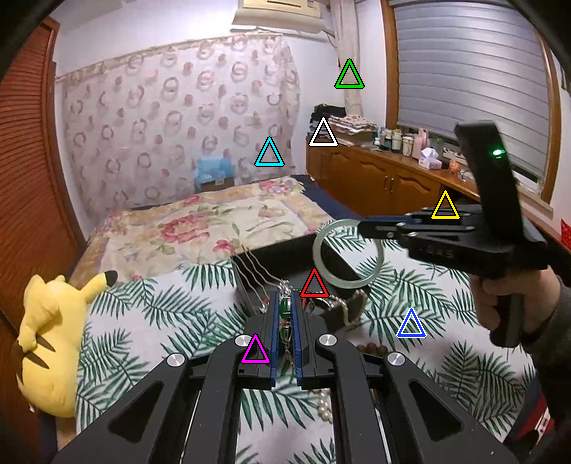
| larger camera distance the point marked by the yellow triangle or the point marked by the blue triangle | point marked by the yellow triangle |
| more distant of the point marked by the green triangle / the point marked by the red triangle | point marked by the green triangle |
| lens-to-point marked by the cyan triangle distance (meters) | 2.0 |
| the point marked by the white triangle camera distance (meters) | 1.9 |
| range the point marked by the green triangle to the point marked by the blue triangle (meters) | 2.2 |
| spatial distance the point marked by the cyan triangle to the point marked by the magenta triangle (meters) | 2.2 |
